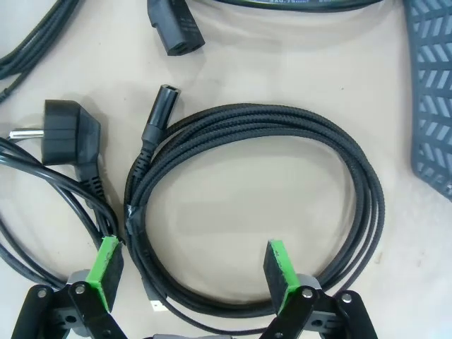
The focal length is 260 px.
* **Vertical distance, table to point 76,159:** 2.4 centimeters.
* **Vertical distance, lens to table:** 14.6 centimeters.
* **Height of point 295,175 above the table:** 0.0 centimeters.
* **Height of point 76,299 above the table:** 8.6 centimeters.
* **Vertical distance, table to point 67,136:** 2.9 centimeters.
